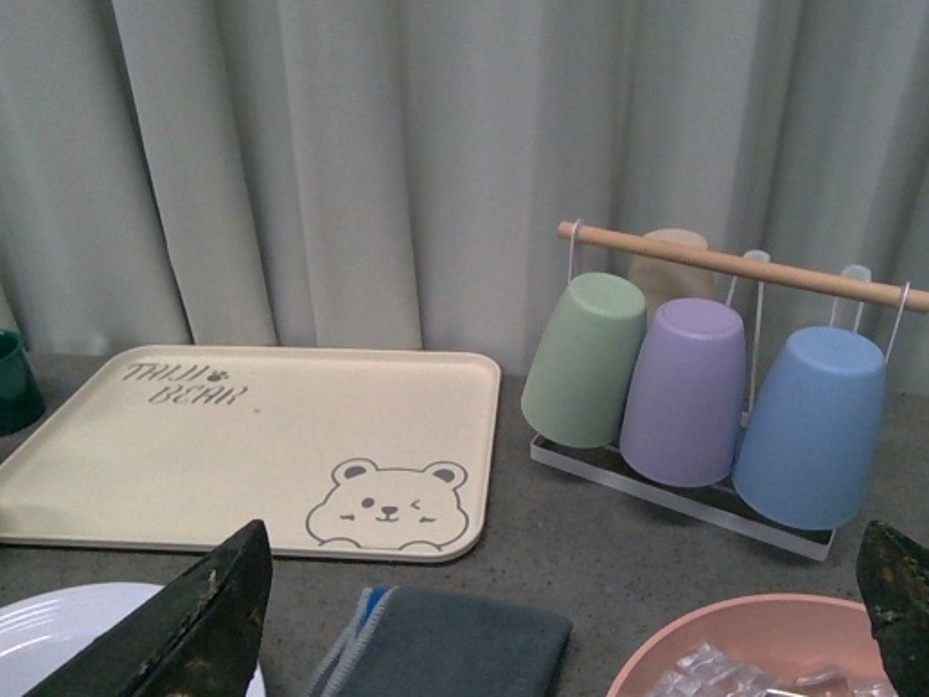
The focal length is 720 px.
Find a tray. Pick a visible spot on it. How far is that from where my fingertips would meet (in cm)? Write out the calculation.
Where the fingertips would meet: at (547, 539), depth ≈ 10.0 cm
Tray: at (356, 449), depth ≈ 59.0 cm
Forward = object depth − fingertip depth = 59.0 − 10.0 = 49.0 cm
Right of the fingertips ≈ -11.9 cm
Down from the fingertips ≈ 3.6 cm
Straight-line distance = √(forward² + right² + down²) = √(49.0² + (-11.9)² + 3.6²) = 50.6 cm
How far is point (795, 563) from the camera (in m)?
0.482
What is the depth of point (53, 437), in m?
0.609
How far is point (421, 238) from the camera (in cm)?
65.7
